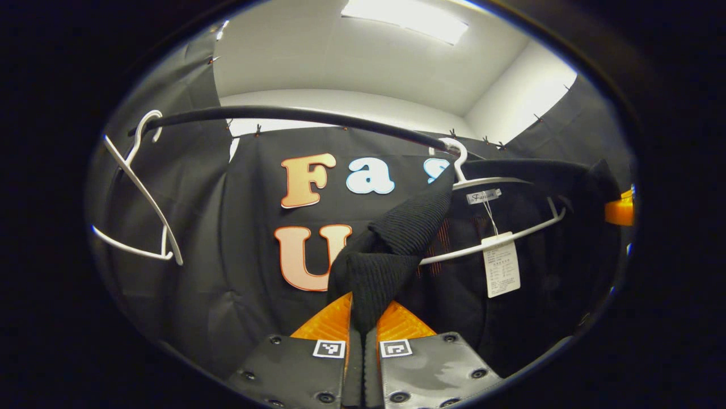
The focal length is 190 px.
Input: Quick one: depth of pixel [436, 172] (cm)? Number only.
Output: 88.7
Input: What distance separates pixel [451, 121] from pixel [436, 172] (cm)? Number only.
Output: 171.5
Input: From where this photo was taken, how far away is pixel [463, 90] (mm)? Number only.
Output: 1732
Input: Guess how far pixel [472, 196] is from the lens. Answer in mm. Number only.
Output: 222
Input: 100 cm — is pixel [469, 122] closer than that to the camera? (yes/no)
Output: no
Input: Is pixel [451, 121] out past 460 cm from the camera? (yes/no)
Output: no
